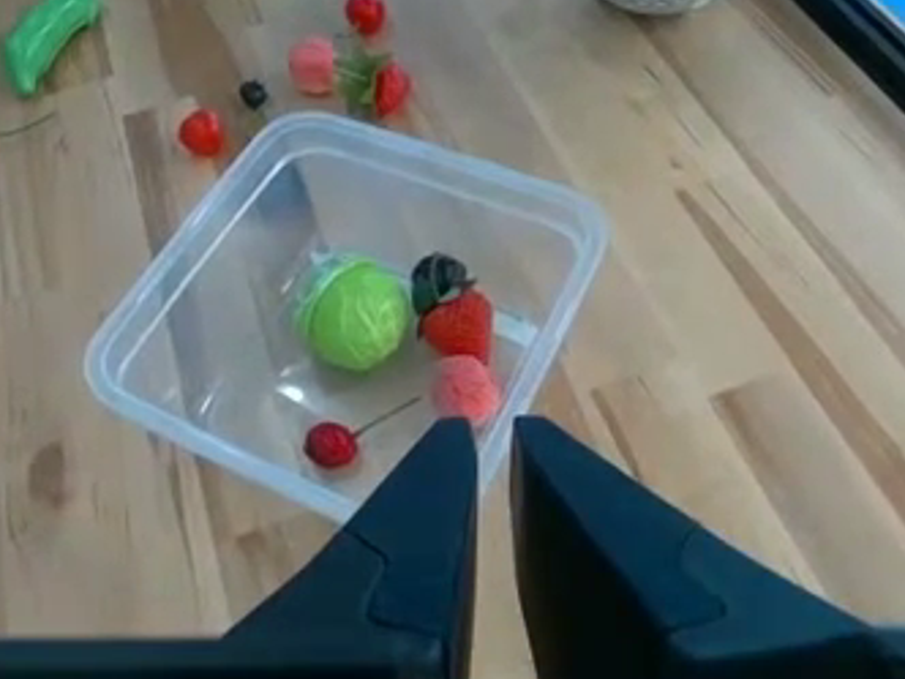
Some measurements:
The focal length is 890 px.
A grasp on the green ball requires a jaw opening of about 48 mm.
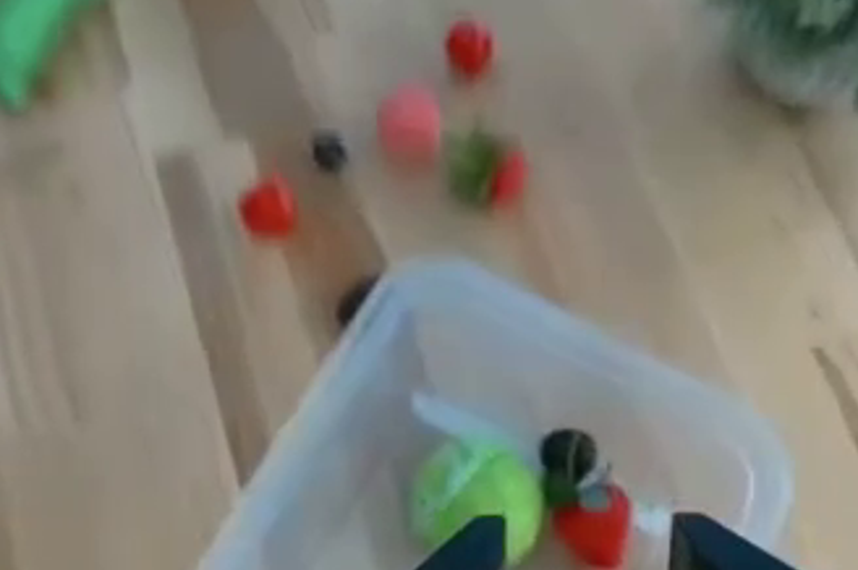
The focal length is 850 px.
A grasp on the strawberry at (592,521) requires a jaw opening of about 30 mm.
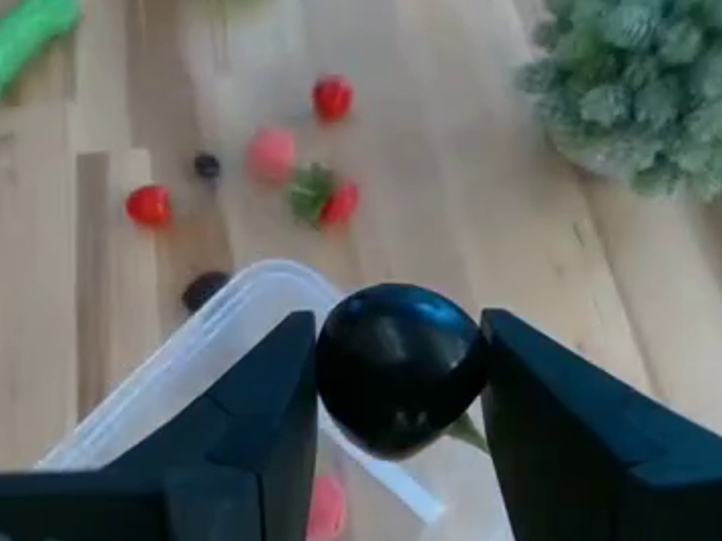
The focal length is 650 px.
A grasp on the dark cherry at (401,354) requires a jaw opening of about 24 mm.
